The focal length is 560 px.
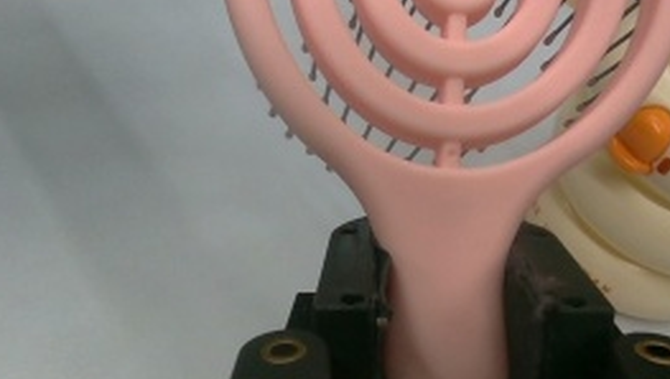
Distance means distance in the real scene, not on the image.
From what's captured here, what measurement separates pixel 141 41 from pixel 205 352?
6.86 inches

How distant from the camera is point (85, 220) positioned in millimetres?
228

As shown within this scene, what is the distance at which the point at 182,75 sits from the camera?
0.286m

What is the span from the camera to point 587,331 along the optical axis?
65 mm

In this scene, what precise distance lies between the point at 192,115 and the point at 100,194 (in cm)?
5.8

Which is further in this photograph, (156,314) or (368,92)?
(156,314)

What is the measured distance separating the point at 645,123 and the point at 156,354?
17.8 cm

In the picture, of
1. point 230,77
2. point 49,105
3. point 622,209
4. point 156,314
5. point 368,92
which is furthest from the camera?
point 230,77

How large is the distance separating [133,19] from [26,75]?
62 mm

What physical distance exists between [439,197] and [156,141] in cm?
20.6

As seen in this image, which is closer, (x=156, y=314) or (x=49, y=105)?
(x=156, y=314)

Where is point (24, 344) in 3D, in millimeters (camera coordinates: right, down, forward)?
(-106, 53, 194)

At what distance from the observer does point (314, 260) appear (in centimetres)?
22.5

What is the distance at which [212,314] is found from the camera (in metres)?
0.207

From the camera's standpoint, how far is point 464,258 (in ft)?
0.250

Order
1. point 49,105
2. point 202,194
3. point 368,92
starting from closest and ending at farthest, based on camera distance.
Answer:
point 368,92
point 202,194
point 49,105

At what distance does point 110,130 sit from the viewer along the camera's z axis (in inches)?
10.18

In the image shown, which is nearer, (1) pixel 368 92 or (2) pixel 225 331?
(1) pixel 368 92

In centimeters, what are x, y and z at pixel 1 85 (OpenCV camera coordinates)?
(-15.1, -4.7, 27.0)

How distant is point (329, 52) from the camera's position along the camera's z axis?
6.8cm

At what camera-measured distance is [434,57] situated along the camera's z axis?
7.0 centimetres

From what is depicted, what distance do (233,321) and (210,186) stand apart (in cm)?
6.5

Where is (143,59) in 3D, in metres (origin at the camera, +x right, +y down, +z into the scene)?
(-0.094, -0.064, 0.290)
